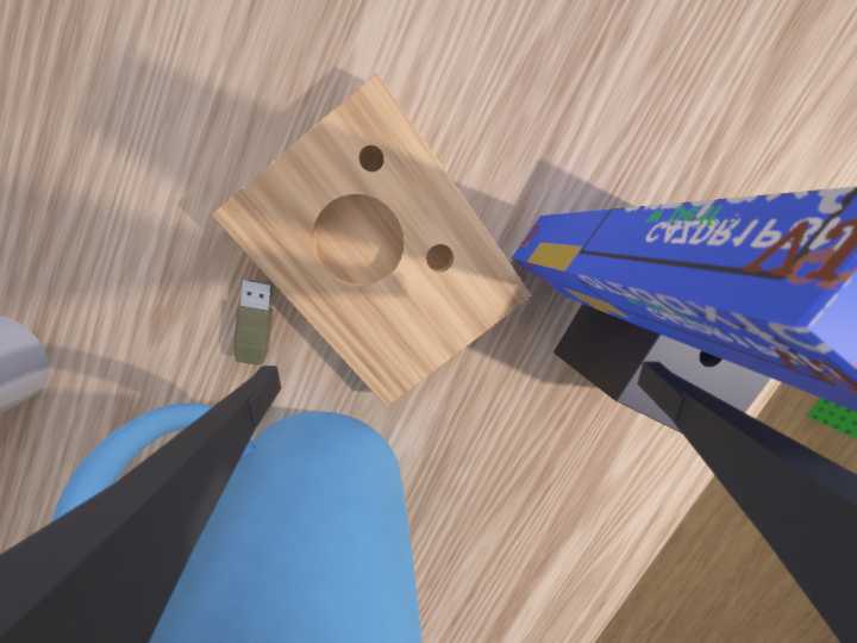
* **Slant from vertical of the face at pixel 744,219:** 0 degrees
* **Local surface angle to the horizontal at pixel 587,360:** 90 degrees
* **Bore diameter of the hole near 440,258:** 12 millimeters
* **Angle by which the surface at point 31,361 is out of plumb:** 4 degrees
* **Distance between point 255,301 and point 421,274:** 76 millimeters
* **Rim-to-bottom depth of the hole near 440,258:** 10 millimeters
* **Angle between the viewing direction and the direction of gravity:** 15 degrees
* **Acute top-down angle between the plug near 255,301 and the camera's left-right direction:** 78 degrees
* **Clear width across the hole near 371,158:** 10 millimeters
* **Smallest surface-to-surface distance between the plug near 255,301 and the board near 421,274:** 5 millimeters
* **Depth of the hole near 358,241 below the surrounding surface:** 9 millimeters
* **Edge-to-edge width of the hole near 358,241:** 38 millimeters
